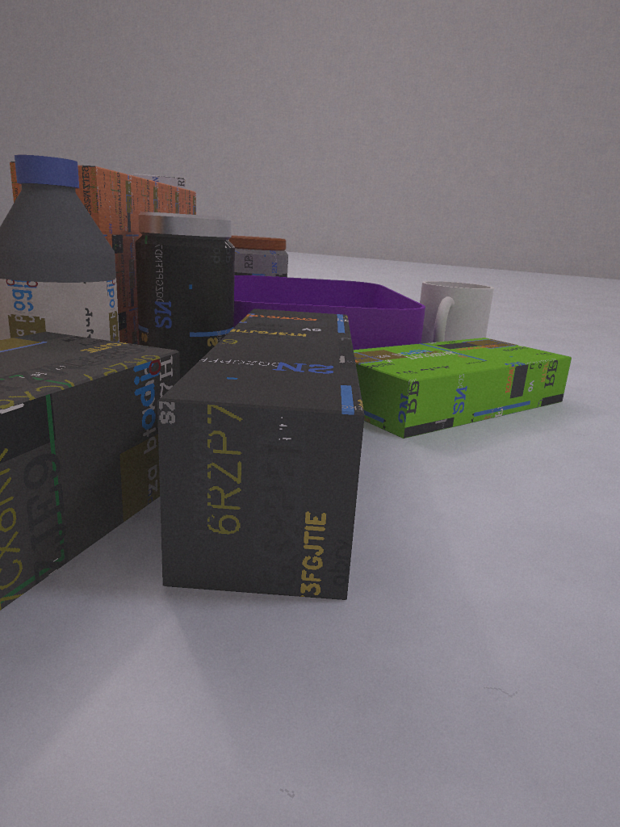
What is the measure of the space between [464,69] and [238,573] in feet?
9.604

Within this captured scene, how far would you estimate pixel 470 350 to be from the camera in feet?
1.431

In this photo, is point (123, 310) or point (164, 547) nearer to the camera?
point (164, 547)

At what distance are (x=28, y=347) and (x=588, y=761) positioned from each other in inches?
9.61

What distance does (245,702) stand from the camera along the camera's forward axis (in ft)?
0.483

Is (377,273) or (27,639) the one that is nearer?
(27,639)

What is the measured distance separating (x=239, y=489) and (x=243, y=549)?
22 millimetres

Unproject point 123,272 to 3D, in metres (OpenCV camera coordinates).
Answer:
(-0.135, -0.101, 0.394)

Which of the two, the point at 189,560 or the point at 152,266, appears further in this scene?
the point at 152,266

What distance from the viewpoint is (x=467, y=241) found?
2.685 m

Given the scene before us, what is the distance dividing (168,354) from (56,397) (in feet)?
0.218

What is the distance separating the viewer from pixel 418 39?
8.440 feet

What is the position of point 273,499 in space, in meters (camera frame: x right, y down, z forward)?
(-0.012, 0.028, 0.179)

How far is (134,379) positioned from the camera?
221 millimetres

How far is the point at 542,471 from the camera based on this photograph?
0.310m

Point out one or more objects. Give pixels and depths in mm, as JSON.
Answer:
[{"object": "box", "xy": [455, 383], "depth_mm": 360}]

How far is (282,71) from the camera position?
2.940 m

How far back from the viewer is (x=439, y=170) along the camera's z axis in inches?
105.03
